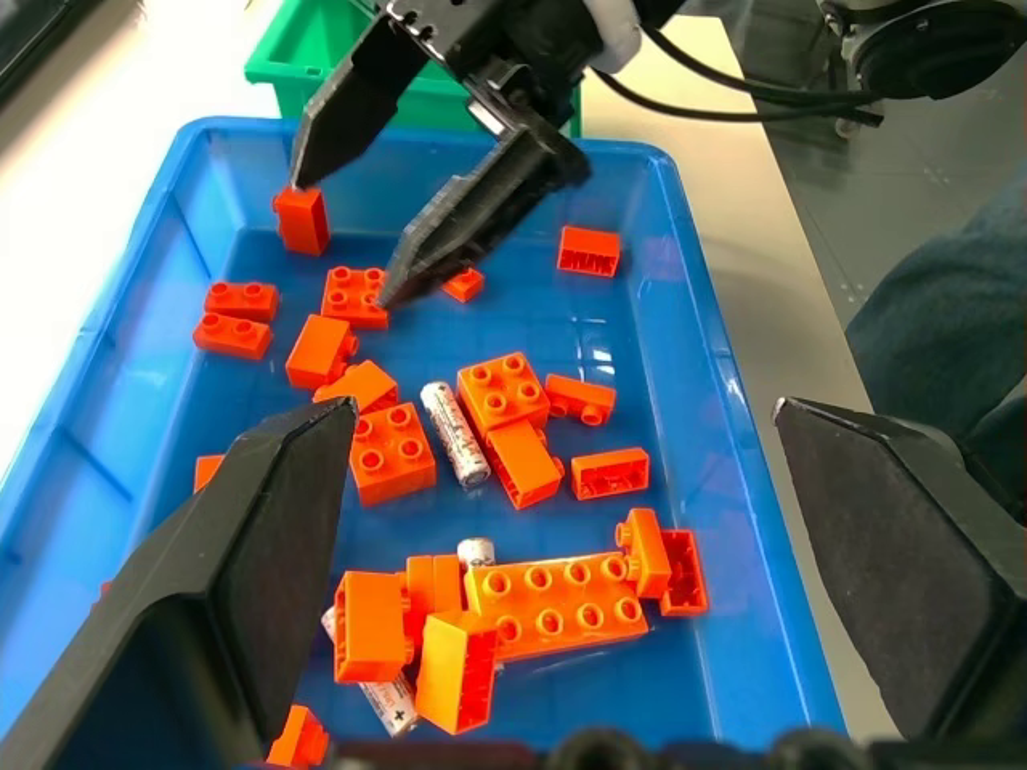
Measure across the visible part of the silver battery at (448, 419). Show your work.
Physical size ≈ 4.4 cm
Endpoints: (431, 382), (478, 484)
Size in the image = √((478 - 431)² + (484 - 382)²) = 112 px
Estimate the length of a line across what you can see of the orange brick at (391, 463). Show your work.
Physical size ≈ 3.2 cm
Endpoints: (376, 413), (401, 494)
Size in the image = √((401 - 376)² + (494 - 413)²) = 85 px
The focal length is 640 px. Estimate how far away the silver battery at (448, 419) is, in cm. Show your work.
Distance from the camera = focal length × physical size / size in the image = 640 × 4.4 / 112 = 25.1 cm
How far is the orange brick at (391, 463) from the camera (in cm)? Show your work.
Distance from the camera = focal length × physical size / size in the image = 640 × 3.2 / 85 = 24.1 cm
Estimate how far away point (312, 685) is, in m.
0.20
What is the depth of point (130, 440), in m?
0.22
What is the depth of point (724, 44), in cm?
49.1
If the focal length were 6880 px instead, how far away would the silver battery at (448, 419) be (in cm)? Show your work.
Distance from the camera = focal length × physical size / size in the image = 6880 × 4.4 / 112 = 270.3 cm
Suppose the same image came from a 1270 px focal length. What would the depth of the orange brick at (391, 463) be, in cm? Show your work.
Distance from the camera = focal length × physical size / size in the image = 1270 × 3.2 / 85 = 47.8 cm
